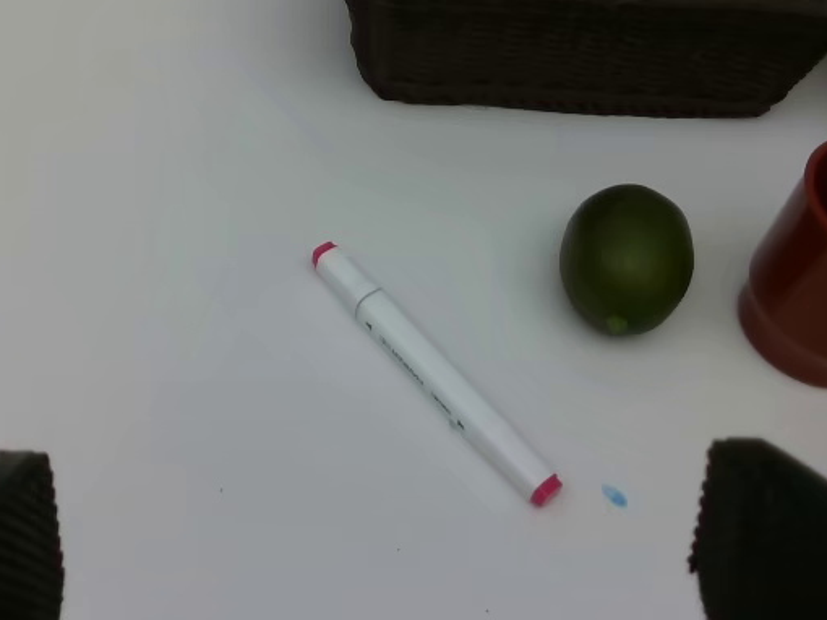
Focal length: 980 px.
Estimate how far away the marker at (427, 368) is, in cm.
45.3
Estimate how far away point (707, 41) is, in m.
0.503
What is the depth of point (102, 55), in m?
0.564
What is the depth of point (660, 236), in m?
0.449
